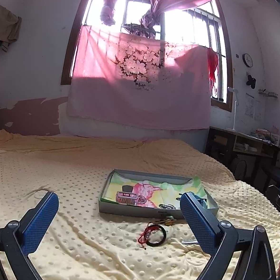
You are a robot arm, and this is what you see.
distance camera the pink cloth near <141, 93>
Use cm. It's about 124.1 centimeters away.
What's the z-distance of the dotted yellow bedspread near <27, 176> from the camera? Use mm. Maybe 402 millimeters.
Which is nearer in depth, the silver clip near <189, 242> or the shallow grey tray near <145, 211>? Looks like the silver clip.
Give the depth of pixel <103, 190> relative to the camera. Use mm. About 394 millimeters from the camera.
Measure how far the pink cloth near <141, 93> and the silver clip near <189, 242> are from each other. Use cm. 117.5 centimeters or so.
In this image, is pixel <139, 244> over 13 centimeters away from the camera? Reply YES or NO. YES
